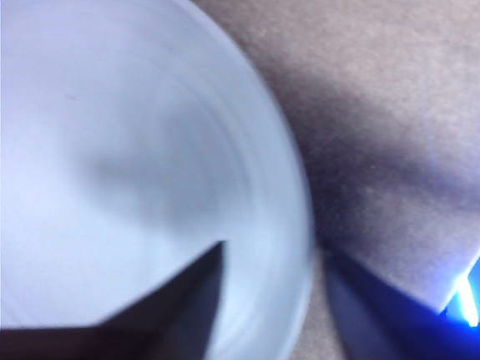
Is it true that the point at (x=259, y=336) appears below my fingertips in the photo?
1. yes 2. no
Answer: 1. yes
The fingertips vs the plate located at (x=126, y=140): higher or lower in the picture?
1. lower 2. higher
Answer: 1. lower
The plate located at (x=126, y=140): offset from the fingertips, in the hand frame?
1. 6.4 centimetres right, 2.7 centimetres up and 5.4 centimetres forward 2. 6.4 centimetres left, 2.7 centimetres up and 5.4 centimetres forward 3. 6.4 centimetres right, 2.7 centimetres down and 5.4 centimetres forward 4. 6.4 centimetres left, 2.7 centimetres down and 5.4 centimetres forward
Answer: 2. 6.4 centimetres left, 2.7 centimetres up and 5.4 centimetres forward
